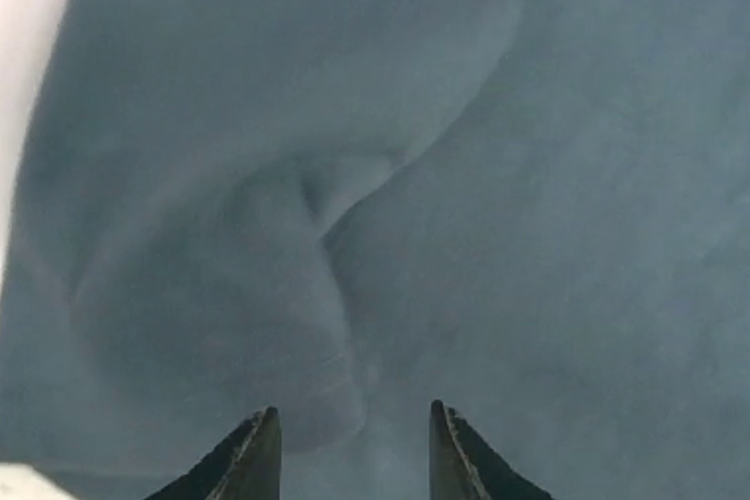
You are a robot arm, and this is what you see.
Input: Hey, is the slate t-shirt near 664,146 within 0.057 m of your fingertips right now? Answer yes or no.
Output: no
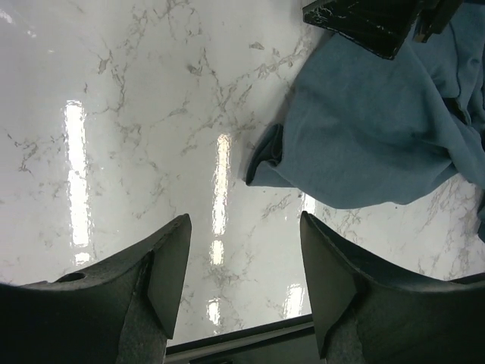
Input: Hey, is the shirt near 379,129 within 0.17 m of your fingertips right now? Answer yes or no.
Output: no
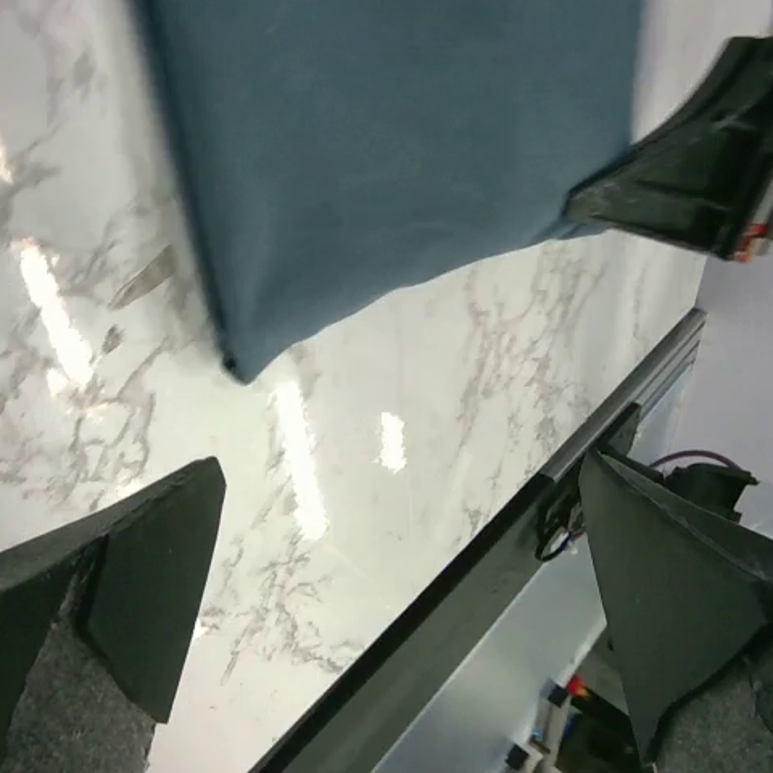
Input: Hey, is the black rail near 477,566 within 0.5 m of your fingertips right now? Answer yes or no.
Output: yes
